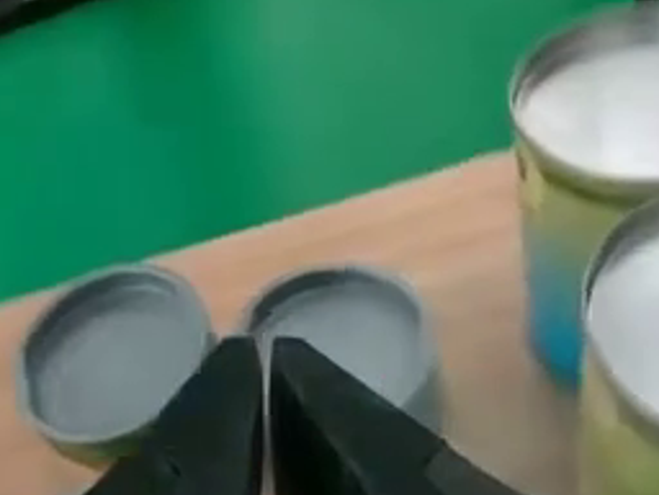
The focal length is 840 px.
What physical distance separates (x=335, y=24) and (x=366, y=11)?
2.0 cm

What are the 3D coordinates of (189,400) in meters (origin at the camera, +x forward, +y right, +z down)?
(0.083, -0.014, 0.015)

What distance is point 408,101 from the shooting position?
1.486ft

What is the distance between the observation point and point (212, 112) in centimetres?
48.3

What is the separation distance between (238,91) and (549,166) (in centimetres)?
30.7

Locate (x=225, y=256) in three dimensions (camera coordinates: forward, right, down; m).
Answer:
(0.341, -0.044, 0.004)

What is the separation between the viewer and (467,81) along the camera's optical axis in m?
0.455

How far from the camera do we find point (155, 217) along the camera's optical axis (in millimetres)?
432

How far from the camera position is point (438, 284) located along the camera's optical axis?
0.311 meters

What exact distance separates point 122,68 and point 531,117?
0.372 m

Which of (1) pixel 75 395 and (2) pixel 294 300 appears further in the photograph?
(2) pixel 294 300

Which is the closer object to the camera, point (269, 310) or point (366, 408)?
point (366, 408)

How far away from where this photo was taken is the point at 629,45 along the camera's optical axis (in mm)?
236

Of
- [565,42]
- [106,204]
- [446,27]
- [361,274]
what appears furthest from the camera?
[446,27]

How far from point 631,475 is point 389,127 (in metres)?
0.286

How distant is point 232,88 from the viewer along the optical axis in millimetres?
492

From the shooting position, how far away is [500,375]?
0.929 feet

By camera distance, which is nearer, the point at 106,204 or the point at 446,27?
the point at 106,204

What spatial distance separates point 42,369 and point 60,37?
396 mm

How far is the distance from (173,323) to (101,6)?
0.417 meters

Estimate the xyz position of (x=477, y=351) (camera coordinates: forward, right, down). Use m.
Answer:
(0.290, 0.047, 0.034)

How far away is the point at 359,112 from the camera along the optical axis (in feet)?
1.496

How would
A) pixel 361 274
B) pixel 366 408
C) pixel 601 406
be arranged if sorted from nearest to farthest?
pixel 366 408 → pixel 601 406 → pixel 361 274
